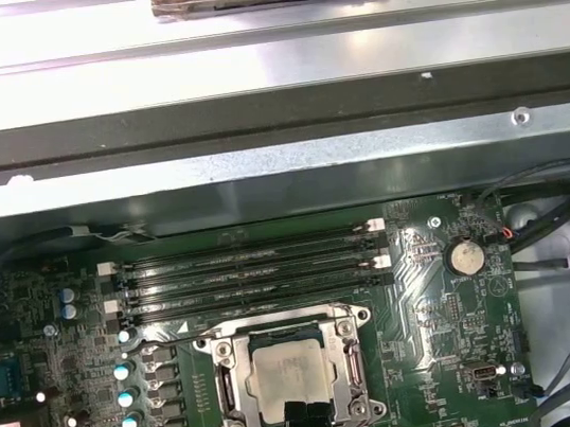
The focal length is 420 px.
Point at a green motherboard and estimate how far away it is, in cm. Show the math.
Pixel: (110, 331)
Endpoints: (45, 403), (525, 337)
Span in the image = √((525 - 45)² + (403 - 337)²) = 485 px
Actual span ≈ 27.8 cm
Distance = focal length × actual span / span in the image = 420 × 27.8 / 485 = 24.1 cm
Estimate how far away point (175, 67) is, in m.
0.27
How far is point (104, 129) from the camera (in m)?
0.09
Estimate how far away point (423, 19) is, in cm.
28.1
